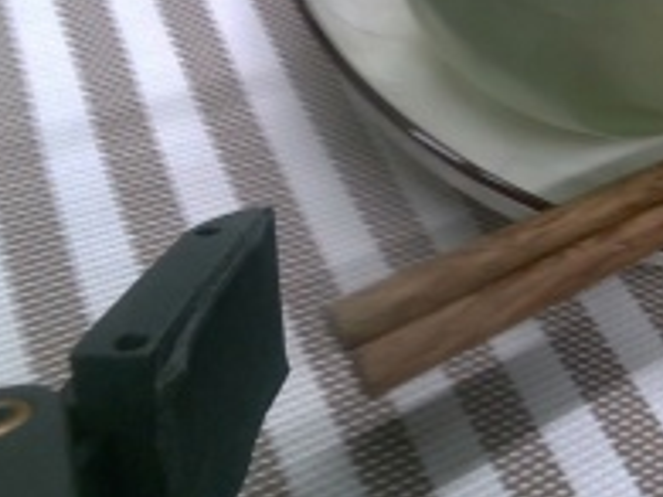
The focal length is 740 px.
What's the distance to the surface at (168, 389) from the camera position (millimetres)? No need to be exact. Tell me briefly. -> The depth of the surface at (168, 389) is 70 mm.
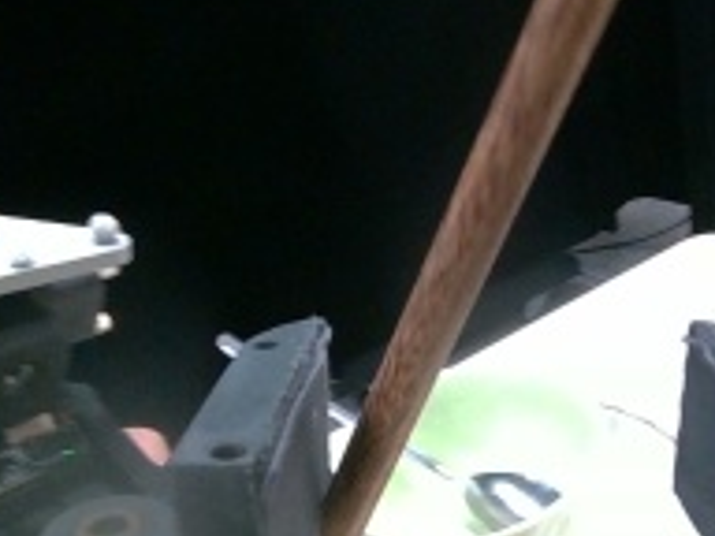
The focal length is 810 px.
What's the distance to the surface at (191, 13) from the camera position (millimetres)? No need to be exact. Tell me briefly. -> The depth of the surface at (191, 13) is 1169 mm.
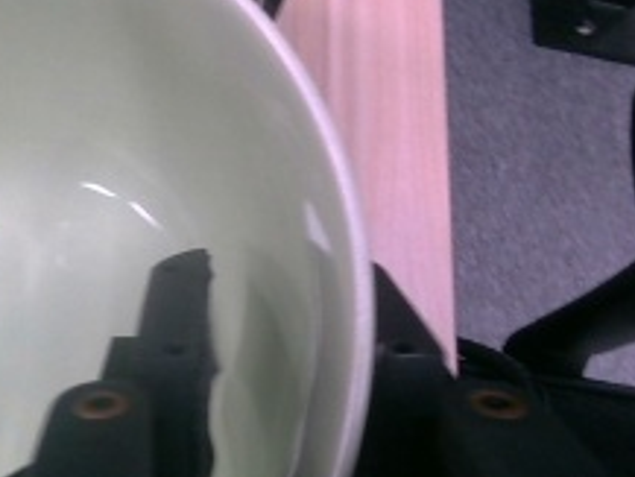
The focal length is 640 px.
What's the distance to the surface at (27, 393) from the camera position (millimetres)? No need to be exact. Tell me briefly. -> The depth of the surface at (27, 393) is 148 mm.
